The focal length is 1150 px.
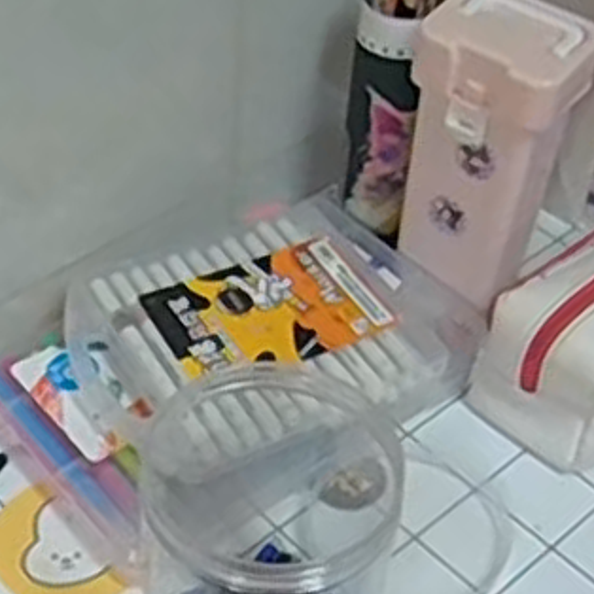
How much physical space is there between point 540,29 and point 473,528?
0.26 m

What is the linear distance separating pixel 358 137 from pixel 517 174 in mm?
113

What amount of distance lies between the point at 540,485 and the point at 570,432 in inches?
1.29

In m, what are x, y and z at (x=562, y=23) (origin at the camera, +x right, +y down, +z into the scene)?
(0.138, -0.141, 0.623)

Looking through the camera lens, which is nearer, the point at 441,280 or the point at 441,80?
the point at 441,80

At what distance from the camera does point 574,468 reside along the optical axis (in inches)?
24.87

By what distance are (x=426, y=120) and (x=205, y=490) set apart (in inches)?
9.38

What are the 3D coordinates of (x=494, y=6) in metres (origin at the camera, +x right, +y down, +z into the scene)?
(0.103, -0.151, 0.626)

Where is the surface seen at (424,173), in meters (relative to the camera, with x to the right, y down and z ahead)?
(0.073, -0.071, 0.678)

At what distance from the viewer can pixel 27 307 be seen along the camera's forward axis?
2.105ft

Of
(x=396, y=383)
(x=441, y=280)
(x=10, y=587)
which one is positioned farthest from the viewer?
(x=441, y=280)

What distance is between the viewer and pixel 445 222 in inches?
27.01

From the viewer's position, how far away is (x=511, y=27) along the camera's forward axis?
61.1 cm

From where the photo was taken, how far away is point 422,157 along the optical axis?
67.1 cm

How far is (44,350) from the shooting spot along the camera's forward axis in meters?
0.62

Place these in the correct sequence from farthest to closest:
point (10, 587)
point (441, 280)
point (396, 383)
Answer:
point (441, 280), point (396, 383), point (10, 587)

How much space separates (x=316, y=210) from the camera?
743 mm

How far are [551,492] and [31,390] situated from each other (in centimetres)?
28.4

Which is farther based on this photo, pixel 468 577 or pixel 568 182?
pixel 568 182

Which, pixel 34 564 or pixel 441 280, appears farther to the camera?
pixel 441 280

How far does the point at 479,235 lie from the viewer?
678mm

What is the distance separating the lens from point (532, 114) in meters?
0.61

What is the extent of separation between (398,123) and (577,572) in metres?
0.28
